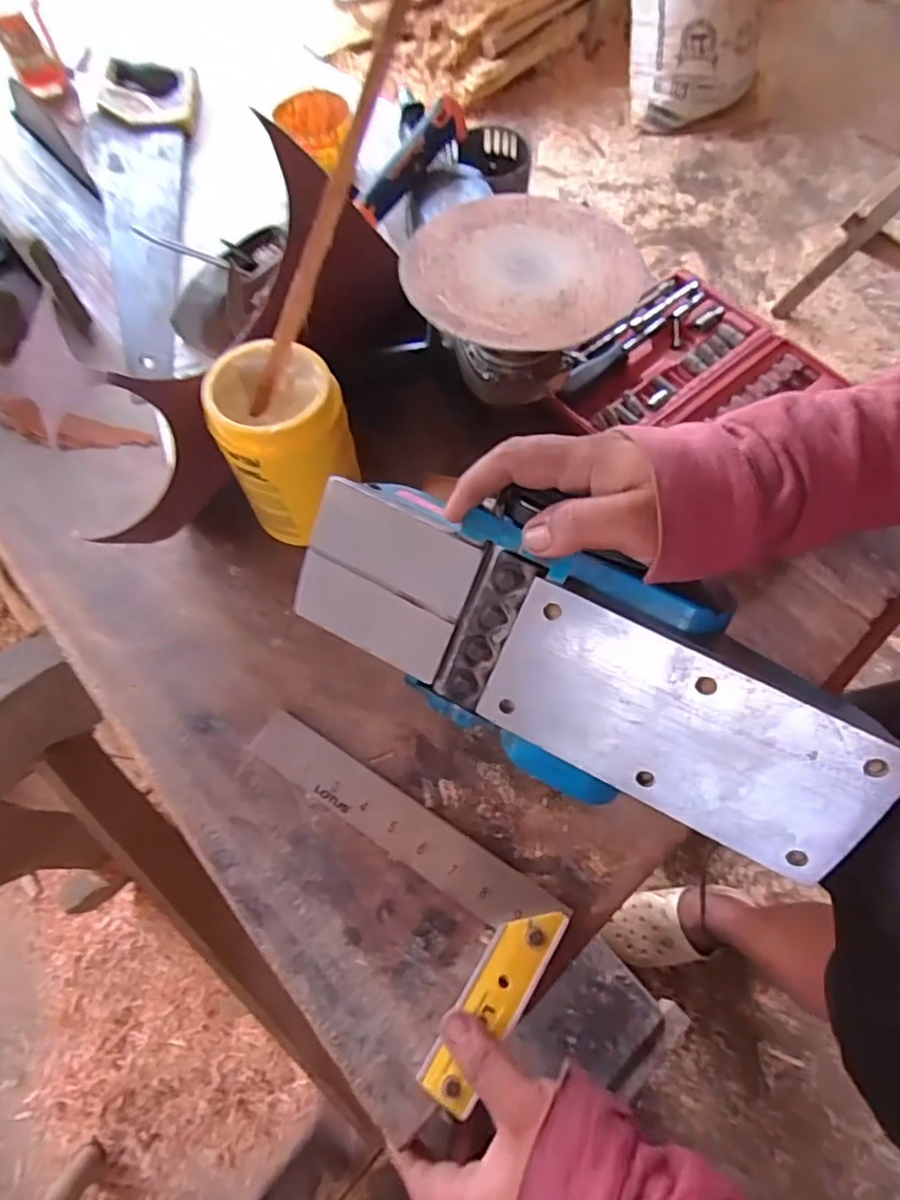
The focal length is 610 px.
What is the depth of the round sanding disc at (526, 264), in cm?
45.1
